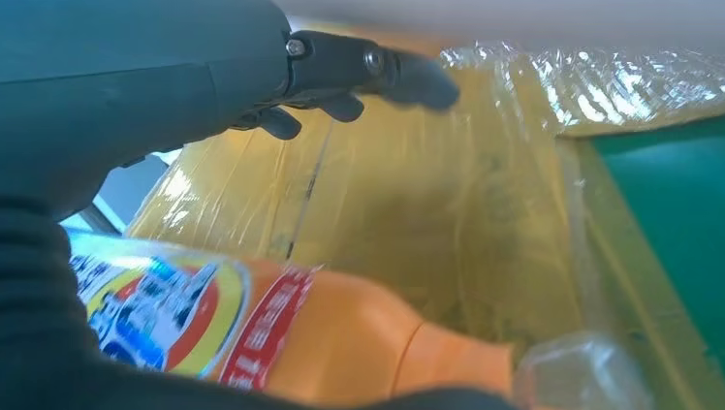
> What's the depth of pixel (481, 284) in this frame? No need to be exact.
Depth: 19 centimetres.
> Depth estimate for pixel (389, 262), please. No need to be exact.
Looks like 22 centimetres.
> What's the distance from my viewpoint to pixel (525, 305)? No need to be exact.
Its depth is about 18 centimetres.
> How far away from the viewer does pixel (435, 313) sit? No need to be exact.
That's 19 centimetres.
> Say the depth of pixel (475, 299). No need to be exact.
About 19 centimetres.
